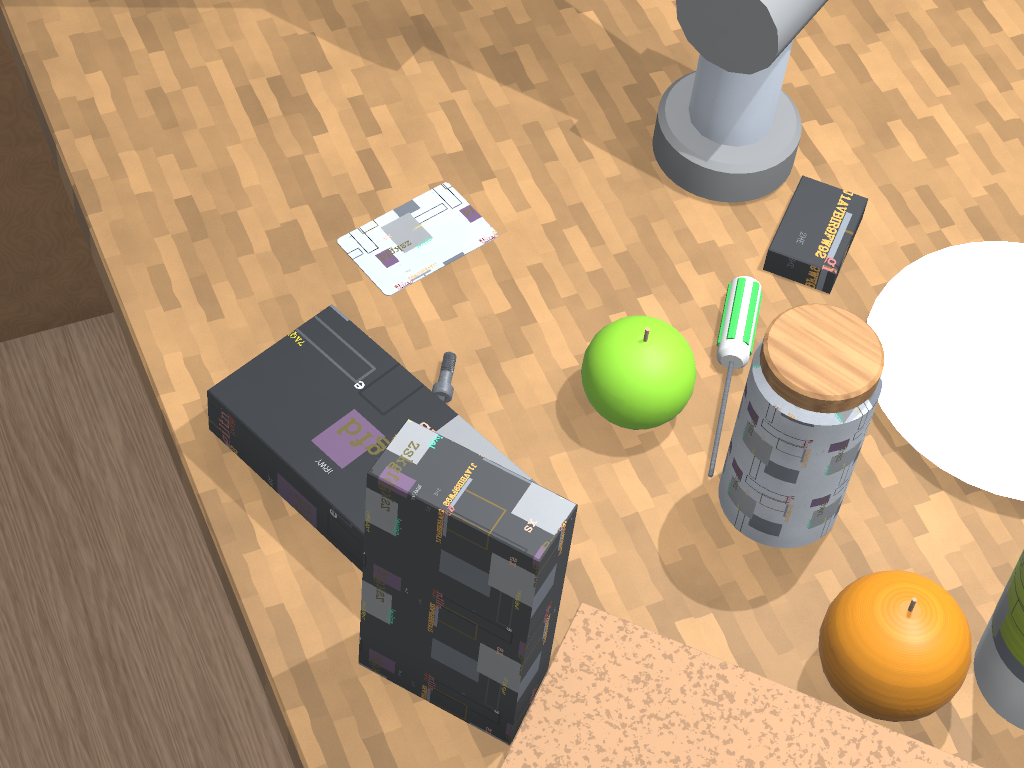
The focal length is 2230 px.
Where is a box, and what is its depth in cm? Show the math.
Pixel: (815, 234)
Opposite edges: (782, 220), (849, 248)
Size in pixels = √((849 - 782)² + (248 - 220)²) = 73 px
Real size ≈ 4.5 cm
Depth = focal length · real size / size in pixels = 2230 · 4.5 / 73 = 137.5 cm
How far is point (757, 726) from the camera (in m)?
1.153
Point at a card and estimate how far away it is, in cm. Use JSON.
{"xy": [417, 238], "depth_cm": 137.3}
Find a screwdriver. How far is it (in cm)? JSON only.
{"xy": [736, 338], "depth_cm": 132.1}
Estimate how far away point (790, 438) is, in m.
1.171
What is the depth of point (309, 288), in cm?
134.4
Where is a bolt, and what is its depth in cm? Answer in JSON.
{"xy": [445, 378], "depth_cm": 129.9}
